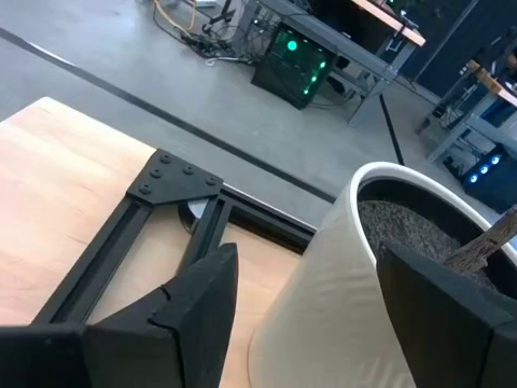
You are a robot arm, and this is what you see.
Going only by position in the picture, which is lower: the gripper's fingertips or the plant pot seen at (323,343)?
the plant pot seen at (323,343)
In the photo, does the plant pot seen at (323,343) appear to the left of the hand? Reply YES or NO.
NO
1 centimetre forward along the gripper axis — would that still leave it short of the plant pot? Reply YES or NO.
YES
